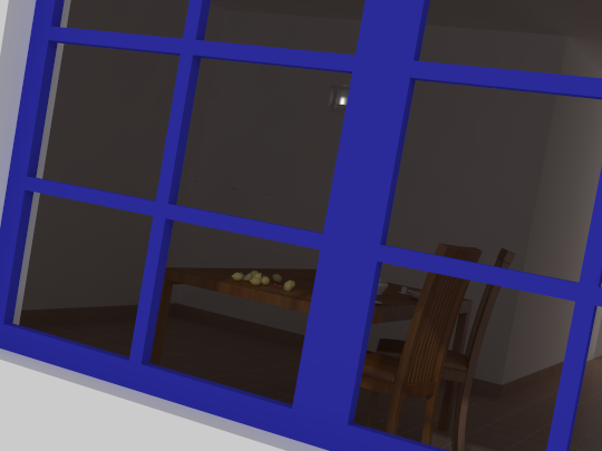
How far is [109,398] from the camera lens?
1.95m

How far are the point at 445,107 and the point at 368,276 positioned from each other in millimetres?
5449

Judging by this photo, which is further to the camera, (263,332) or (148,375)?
(263,332)

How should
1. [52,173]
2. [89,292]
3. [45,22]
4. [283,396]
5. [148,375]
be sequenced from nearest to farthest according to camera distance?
[148,375], [45,22], [283,396], [52,173], [89,292]

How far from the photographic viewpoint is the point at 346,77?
7.45m

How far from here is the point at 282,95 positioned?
7671mm

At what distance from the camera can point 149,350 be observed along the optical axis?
204 cm

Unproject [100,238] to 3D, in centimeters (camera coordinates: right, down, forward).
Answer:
(-143, 9, 696)

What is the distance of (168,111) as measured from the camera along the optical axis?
7.45 metres

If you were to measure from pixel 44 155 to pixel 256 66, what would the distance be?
5599 millimetres

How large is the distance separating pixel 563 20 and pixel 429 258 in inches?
194

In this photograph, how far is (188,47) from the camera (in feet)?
6.57

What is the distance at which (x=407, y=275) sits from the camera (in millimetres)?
7174

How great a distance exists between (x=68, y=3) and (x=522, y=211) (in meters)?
5.01

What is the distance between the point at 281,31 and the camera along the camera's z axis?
7.70 m

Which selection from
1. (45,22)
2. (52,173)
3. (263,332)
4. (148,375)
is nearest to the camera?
(148,375)

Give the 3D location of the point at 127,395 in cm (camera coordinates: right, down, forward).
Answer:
(-35, 34, 197)

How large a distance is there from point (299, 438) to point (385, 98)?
65 cm

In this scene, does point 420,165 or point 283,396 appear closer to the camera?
point 283,396

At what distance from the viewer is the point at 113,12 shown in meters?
6.66

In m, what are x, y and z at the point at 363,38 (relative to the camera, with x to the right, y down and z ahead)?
(0.12, -0.35, 1.84)

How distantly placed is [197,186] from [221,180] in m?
0.22
